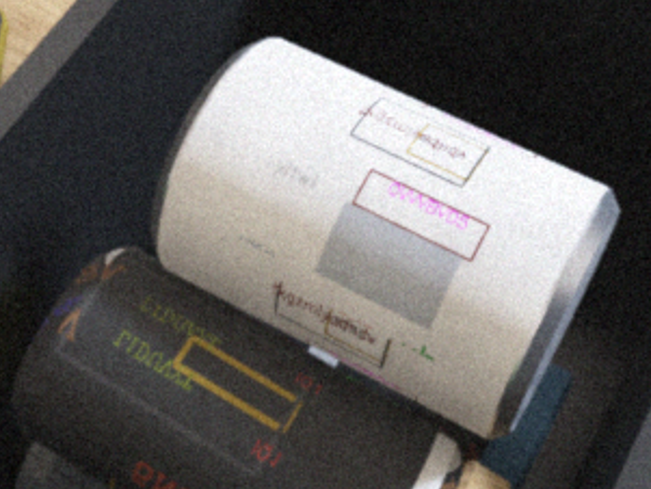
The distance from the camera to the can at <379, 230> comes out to 0.33 m.
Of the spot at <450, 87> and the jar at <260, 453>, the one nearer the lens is the jar at <260, 453>.
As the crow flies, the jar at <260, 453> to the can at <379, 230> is 0.07 m.
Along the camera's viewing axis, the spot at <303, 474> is 0.35 m out.
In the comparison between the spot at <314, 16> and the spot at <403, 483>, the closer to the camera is the spot at <403, 483>.
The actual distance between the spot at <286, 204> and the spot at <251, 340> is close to 0.05 m.
